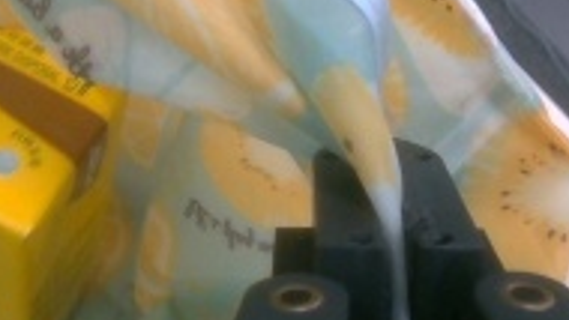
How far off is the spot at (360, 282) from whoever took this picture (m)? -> 0.077 m.
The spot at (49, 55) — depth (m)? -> 0.134 m.
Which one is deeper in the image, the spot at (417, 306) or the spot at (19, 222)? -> The spot at (19, 222).
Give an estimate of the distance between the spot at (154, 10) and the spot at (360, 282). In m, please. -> 0.048 m.
